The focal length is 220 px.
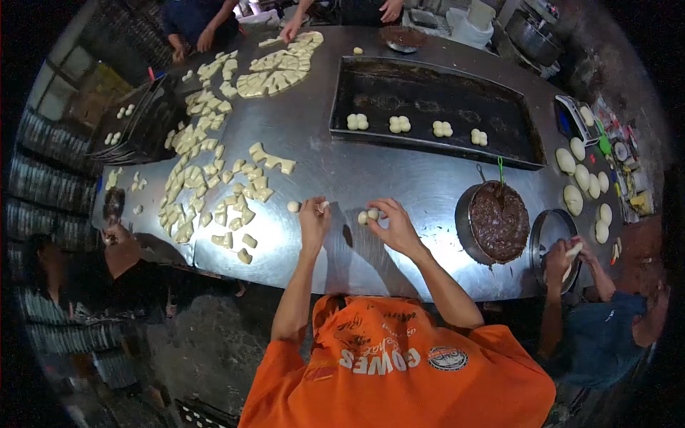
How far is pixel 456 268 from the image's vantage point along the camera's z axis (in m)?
0.57

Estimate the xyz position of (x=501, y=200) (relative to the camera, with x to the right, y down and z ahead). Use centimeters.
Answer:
(48.9, -5.8, 55.1)

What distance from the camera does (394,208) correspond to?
444 millimetres

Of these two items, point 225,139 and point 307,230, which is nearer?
point 307,230

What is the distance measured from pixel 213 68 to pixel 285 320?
117.9cm

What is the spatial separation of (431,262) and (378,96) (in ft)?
1.90

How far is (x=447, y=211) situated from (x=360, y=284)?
0.33m

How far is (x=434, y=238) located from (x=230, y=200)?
62.1 cm

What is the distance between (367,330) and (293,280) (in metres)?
0.20

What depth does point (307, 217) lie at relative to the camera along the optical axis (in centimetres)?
51.5

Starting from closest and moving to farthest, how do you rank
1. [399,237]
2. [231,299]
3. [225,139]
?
[399,237] → [225,139] → [231,299]

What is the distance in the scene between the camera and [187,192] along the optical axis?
2.097ft

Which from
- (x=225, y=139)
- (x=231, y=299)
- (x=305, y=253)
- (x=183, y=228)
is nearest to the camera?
(x=305, y=253)

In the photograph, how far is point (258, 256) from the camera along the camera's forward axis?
593 mm

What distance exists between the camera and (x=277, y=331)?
38.1cm

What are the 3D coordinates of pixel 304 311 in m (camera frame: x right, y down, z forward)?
(-0.085, 0.199, 0.437)

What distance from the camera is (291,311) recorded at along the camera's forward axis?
41.5cm

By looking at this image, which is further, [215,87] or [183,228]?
[215,87]

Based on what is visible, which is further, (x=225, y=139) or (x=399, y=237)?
(x=225, y=139)

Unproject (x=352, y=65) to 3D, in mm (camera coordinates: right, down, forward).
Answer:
(31, -580, 681)

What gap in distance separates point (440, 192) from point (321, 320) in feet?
1.60

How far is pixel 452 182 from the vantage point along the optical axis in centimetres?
61.6

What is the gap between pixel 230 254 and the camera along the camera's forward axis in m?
0.59
